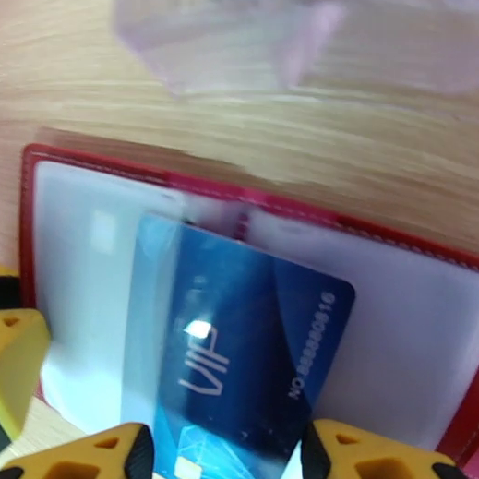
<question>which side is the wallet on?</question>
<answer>Right.</answer>
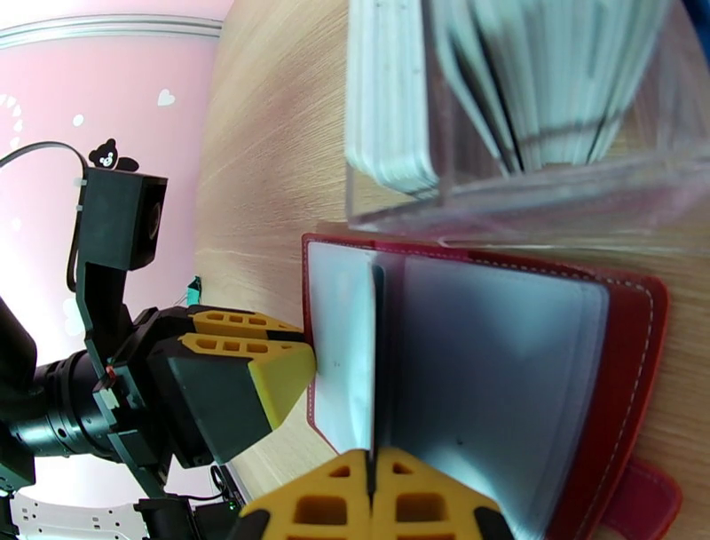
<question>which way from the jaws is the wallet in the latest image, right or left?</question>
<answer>Right.</answer>
